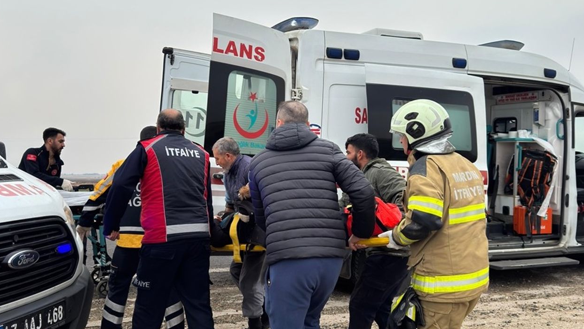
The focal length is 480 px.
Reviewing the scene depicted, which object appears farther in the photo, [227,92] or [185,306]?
[227,92]

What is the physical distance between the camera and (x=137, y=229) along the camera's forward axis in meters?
3.68

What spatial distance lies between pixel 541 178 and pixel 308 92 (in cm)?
360

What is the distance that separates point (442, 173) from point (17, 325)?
2248mm

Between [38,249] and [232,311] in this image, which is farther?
[232,311]

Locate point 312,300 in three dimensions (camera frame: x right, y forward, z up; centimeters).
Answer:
(12, 276, -78)

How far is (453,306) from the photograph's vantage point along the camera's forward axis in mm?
2448

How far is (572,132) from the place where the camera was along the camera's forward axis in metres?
6.35

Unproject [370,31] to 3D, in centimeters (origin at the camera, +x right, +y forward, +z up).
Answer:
(91, 560, 154)

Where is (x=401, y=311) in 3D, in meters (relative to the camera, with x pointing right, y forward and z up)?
(0.57, 2.53, -0.77)

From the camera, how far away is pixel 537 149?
6661 mm

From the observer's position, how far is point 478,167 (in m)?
5.63

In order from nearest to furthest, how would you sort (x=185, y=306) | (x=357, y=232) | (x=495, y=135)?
(x=357, y=232)
(x=185, y=306)
(x=495, y=135)

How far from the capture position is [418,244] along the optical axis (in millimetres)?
2515

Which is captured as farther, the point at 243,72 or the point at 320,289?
the point at 243,72

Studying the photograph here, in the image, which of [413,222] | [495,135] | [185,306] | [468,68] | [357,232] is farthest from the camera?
[495,135]

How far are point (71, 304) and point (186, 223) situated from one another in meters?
0.83

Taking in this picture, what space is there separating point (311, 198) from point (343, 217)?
12.0 inches

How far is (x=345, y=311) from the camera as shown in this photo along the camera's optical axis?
4730 millimetres

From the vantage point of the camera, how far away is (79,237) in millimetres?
3122

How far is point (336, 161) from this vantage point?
271cm

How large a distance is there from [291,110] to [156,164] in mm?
1023

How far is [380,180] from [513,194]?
4.13 m
